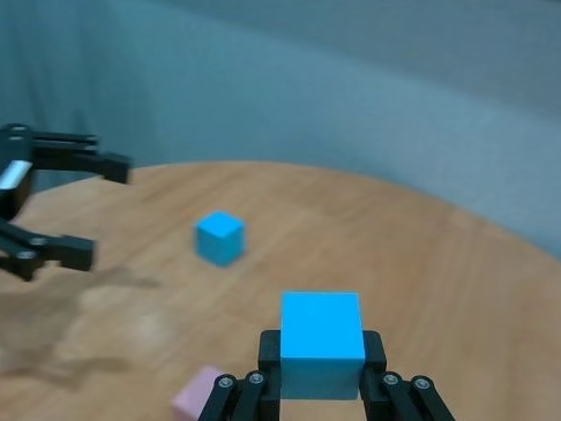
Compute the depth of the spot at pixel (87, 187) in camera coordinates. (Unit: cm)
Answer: 47.1 centimeters.
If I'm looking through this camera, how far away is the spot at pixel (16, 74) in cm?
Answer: 139.9 centimeters.
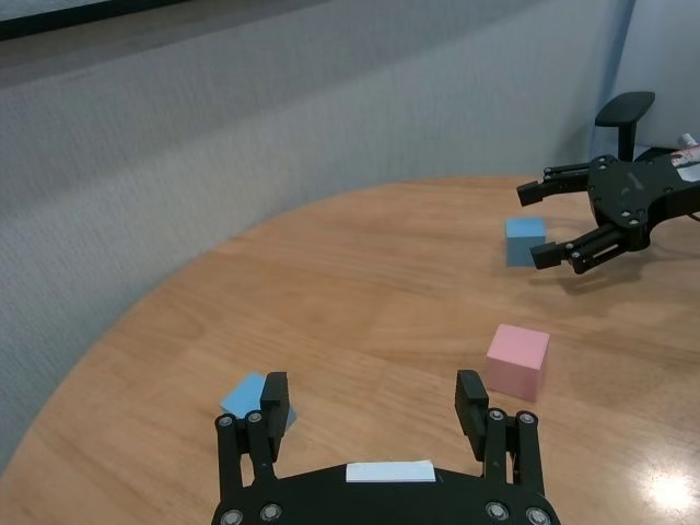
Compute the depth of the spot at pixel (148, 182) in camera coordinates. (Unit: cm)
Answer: 42.8 centimeters.
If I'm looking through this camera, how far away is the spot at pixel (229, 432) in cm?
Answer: 13.9 centimeters.
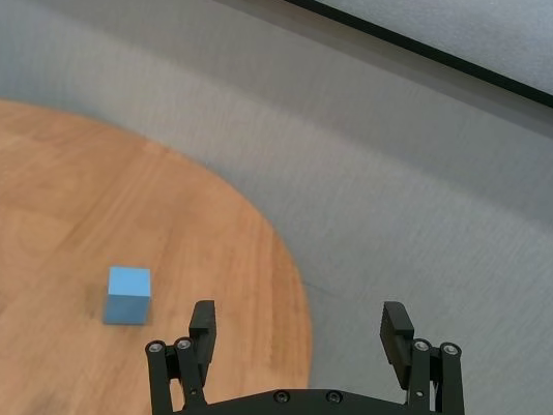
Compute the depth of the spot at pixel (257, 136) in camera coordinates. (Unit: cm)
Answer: 55.2 centimeters.
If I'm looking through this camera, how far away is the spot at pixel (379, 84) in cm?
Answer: 48.6 centimeters.
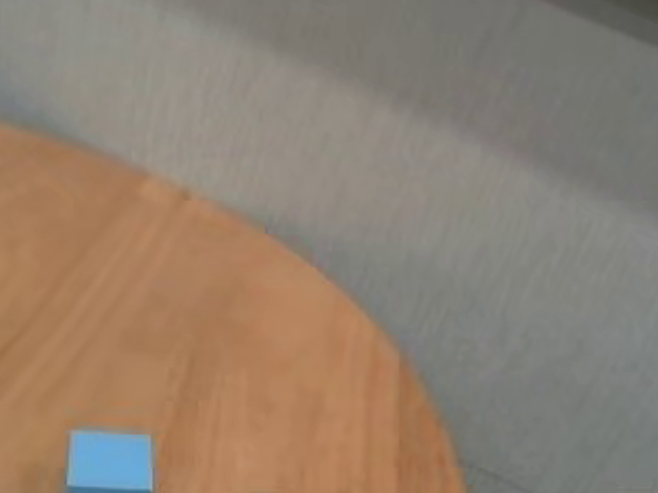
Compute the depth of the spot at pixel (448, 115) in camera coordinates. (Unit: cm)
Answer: 52.8 centimeters.
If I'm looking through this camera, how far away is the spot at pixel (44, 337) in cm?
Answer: 41.1 centimeters.
